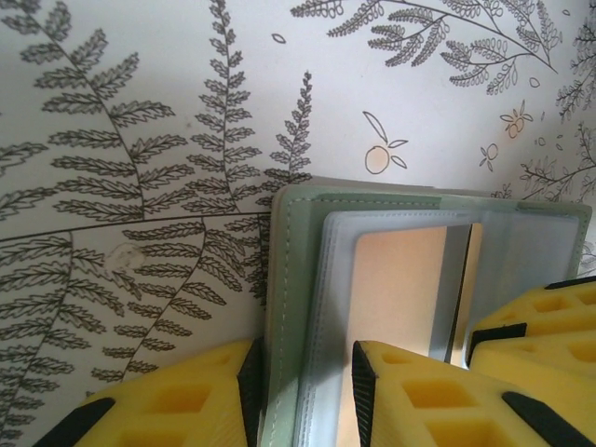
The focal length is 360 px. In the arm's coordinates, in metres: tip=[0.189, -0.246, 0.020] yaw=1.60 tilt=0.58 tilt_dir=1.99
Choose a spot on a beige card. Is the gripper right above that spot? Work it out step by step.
Beige card: at (396, 278)
Spot straight below the gripper: (305, 354)
Error right in the picture ≈ 0.032 m
Error up in the picture ≈ 0.013 m
Picture right, in the arm's axes = (cos(yaw), sin(yaw)) = (cos(1.60), sin(1.60)) = (-0.029, 1.000)
Picture up, in the arm's axes = (-sin(yaw), cos(yaw)) = (-1.000, -0.029)
Move = error right × picture right + error up × picture up = 0.032 × (-0.029, 1.000) + 0.013 × (-1.000, -0.029) = (-0.014, 0.032) m
New position = tip + move = (0.189, -0.246) + (-0.014, 0.032) = (0.175, -0.214) m
Length of the move = √((-0.014)² + 0.032²) = 0.035 m
Lined up (within 0.02 m)? 0.035 ≥ 0.02, so no
